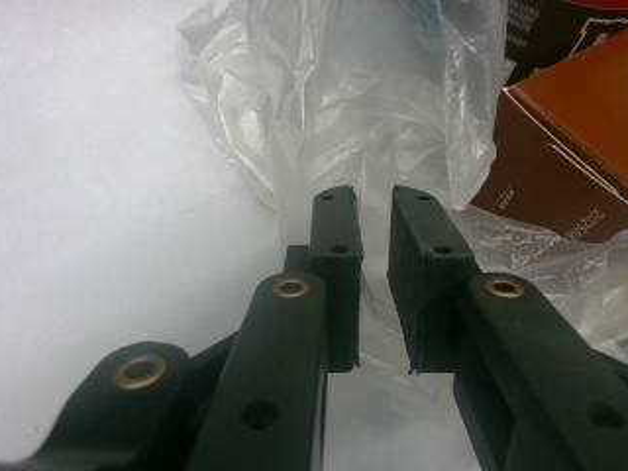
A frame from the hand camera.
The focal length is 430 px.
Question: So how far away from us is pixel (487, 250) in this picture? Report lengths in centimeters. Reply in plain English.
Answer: The range from the camera to pixel (487, 250) is 11.0 cm.

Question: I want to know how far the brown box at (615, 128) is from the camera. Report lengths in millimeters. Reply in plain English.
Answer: The estimated depth of the brown box at (615, 128) from the camera is 99 mm.

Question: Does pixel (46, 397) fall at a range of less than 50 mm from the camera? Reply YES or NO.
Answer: NO

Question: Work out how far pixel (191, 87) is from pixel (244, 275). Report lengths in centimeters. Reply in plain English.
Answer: distance from pixel (191, 87) to pixel (244, 275) is roughly 8.7 cm

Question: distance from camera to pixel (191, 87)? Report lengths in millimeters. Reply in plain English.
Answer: Pixel (191, 87) lies at roughly 174 mm from the camera.

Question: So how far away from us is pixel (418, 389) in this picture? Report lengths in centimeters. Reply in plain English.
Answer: The depth of pixel (418, 389) is 11.7 cm.

